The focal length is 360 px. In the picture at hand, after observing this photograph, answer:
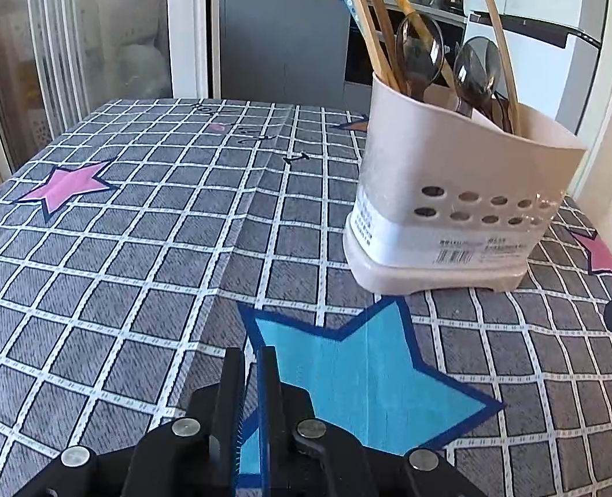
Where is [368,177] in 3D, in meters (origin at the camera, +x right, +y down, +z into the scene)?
(0.039, -0.044, 0.219)

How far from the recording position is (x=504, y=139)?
0.543 feet

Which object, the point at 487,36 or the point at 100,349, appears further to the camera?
the point at 487,36

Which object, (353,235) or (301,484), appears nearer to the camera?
(301,484)

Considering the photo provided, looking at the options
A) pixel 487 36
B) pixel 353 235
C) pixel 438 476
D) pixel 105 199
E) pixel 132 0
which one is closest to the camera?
pixel 438 476

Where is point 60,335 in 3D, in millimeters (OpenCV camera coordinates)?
(-151, 53, 179)

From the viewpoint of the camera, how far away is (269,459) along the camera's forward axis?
0.215 ft

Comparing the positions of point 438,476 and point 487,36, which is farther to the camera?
point 487,36

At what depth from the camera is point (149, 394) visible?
0.16 meters

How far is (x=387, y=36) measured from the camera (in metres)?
0.20

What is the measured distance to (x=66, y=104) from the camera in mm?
601

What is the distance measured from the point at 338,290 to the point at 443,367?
0.284 feet

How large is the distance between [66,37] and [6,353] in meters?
0.67

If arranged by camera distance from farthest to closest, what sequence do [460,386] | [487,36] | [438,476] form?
1. [487,36]
2. [460,386]
3. [438,476]

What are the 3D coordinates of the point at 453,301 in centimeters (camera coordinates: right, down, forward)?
(10.8, 3.6, 24.2)

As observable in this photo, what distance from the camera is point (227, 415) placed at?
0.246ft

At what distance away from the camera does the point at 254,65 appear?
1.81m

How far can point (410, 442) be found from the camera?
6.33 inches

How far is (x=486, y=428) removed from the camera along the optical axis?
16.8 centimetres

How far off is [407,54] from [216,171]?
220 millimetres

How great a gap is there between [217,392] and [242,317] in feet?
0.42

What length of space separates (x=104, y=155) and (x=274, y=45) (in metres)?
1.68

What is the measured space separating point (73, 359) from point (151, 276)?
80 mm
